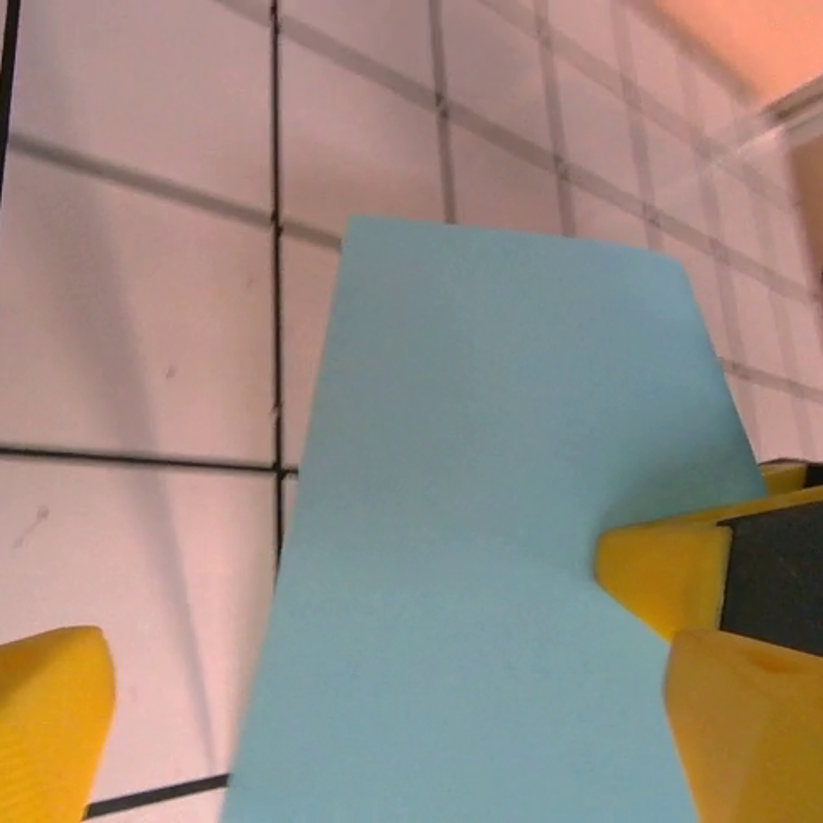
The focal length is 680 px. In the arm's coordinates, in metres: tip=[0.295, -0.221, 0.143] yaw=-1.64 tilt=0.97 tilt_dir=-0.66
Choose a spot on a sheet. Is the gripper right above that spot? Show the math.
Sheet: pixel (501, 516)
Spot straight below the gripper: (85, 638)
Offset right in the picture ~ 0.083 m
Offset up in the picture ~ 0.034 m
Picture right, in the arm's axes = (cos(yaw), sin(yaw)) = (cos(-1.64), sin(-1.64)) = (-0.069, -0.998)
Picture up, in the arm's axes = (-sin(yaw), cos(yaw)) = (0.998, -0.069)
Move = offset right * picture right + offset up * picture up = 0.083 * (-0.069, -0.998) + 0.034 * (0.998, -0.069) = (0.028, -0.085) m
Goal = tip + move = (0.295, -0.221) + (0.028, -0.085) = (0.323, -0.306) m
Distance to move = sqrt(0.028**2 + (-0.085)**2) = 0.089 m
Lined up (within 0.02 m)? 0.089 >= 0.02, so no
